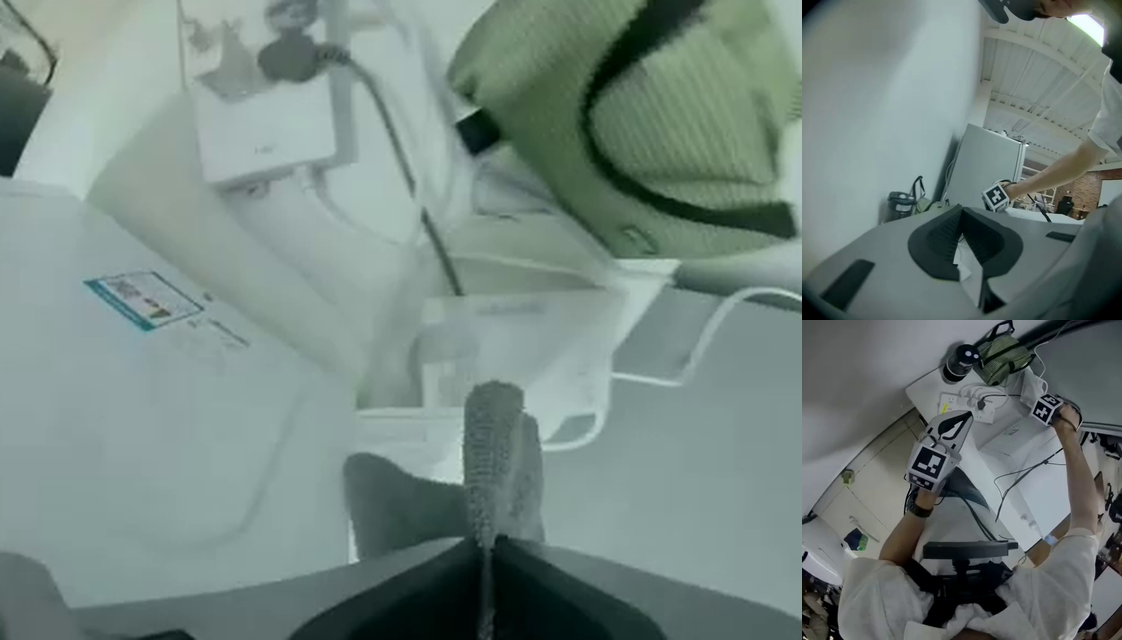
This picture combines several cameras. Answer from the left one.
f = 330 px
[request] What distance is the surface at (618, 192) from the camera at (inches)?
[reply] Approximately 7.8 in
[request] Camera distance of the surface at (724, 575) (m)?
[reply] Approximately 0.160 m
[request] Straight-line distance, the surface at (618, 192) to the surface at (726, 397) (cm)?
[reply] Approximately 28.2 cm
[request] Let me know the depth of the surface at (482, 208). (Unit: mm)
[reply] Approximately 297 mm
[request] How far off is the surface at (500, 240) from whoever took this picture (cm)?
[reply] Approximately 29.5 cm
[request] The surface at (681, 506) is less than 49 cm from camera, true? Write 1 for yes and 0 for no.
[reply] 1
